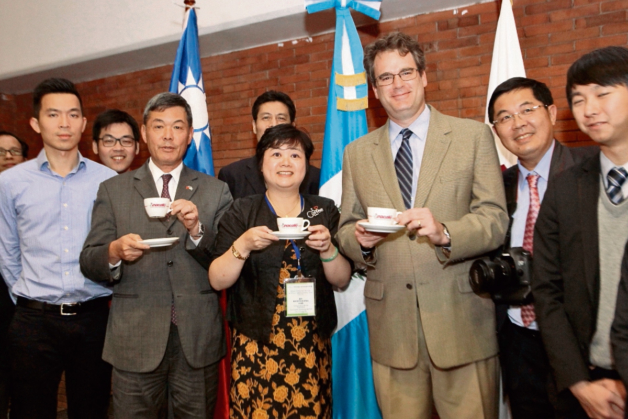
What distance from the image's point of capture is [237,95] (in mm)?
4727

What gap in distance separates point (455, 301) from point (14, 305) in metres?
2.62

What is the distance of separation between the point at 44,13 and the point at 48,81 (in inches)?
138

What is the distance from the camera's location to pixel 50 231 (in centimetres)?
252

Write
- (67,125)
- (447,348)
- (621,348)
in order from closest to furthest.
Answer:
(621,348) < (447,348) < (67,125)

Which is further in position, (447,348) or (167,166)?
(167,166)

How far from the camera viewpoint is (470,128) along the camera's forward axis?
1944 mm

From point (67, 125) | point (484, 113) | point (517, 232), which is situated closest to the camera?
point (517, 232)

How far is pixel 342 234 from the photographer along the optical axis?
2018 millimetres

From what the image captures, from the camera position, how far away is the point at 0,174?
269cm

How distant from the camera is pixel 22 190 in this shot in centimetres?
254

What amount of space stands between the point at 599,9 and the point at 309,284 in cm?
304

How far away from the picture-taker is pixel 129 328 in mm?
2189

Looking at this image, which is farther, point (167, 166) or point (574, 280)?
point (167, 166)

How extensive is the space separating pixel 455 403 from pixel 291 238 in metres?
0.94

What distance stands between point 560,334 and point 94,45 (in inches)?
205

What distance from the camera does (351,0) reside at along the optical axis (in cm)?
319

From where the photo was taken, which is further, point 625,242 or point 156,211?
point 156,211

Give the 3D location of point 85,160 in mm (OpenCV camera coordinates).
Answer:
(-1376, -297, 2707)

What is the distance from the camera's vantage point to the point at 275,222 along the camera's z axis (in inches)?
84.9

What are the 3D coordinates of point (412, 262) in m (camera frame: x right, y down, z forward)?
(0.41, 0.22, 1.88)

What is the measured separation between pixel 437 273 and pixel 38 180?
7.34 ft

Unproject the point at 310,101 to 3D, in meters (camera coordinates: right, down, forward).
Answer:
(-0.03, -1.04, 4.35)
